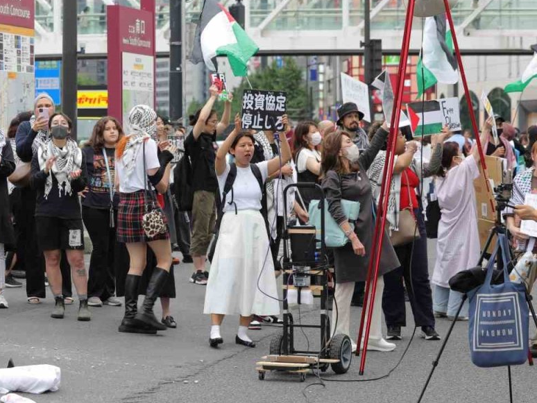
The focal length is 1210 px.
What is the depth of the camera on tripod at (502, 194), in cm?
726.6
